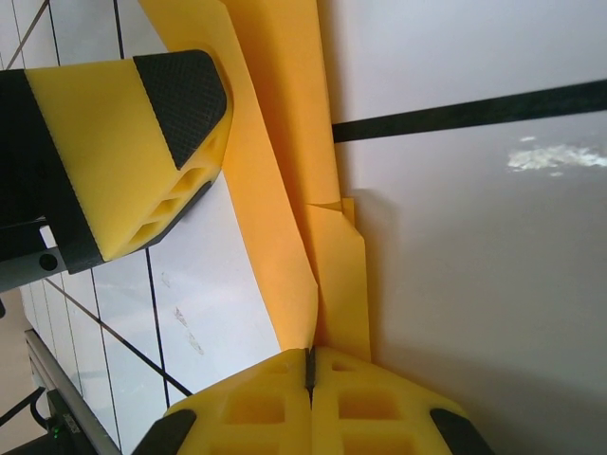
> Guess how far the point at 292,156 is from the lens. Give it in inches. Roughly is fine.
3 in.
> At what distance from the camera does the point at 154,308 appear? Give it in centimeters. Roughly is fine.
18 cm.
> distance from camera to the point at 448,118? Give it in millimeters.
64 mm.
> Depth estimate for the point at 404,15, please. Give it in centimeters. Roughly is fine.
7 cm.
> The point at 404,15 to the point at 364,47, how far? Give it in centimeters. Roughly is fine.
1 cm.
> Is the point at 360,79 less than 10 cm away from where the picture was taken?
Yes.
